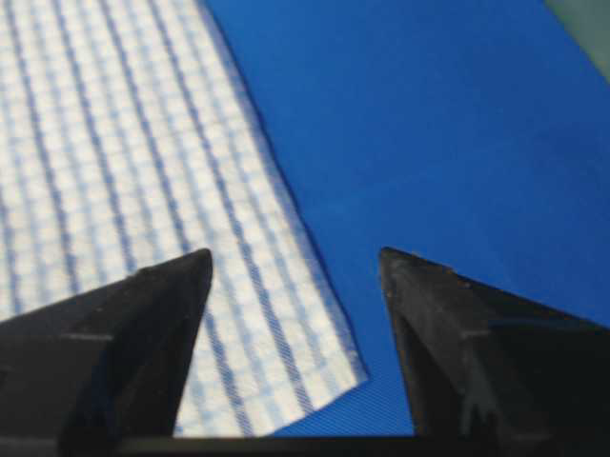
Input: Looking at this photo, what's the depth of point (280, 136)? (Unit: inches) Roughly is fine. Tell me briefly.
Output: From the lens, point (280, 136) is about 13 in away.
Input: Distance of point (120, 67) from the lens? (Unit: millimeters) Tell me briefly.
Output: Along the camera's viewing axis, point (120, 67) is 339 mm out.
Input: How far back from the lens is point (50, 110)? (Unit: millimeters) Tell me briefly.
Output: Looking through the camera, point (50, 110) is about 323 mm away.
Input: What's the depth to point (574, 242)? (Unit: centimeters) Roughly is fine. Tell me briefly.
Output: Point (574, 242) appears at a camera distance of 29 cm.
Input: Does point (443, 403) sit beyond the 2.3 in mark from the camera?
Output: yep
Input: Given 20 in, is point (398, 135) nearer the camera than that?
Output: yep
